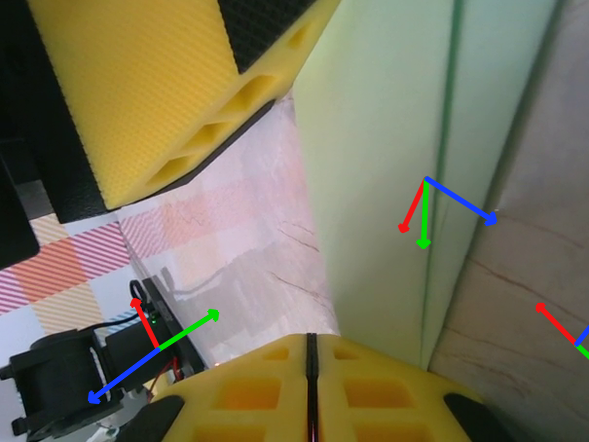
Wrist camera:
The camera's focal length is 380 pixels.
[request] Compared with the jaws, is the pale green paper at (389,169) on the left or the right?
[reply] Pretty sure it's right.
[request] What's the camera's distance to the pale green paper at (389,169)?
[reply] About 6.1 cm from the camera.
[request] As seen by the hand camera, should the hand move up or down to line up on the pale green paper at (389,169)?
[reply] Up from the camera's view.
